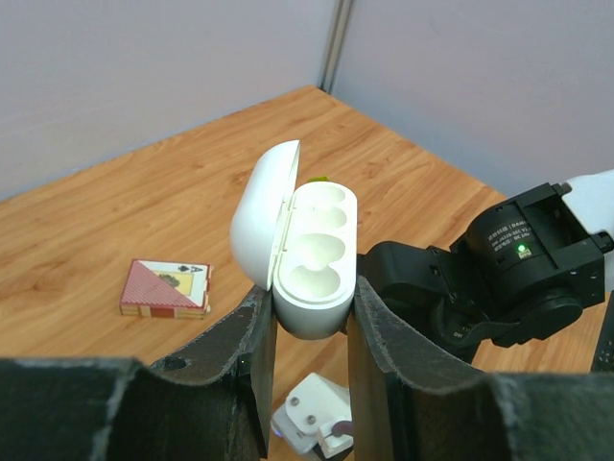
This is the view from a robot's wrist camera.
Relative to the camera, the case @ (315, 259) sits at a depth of 0.123 m.
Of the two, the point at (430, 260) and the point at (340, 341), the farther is the point at (340, 341).
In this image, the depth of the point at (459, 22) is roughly 0.745 m.
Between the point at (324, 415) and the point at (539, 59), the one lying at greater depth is the point at (539, 59).
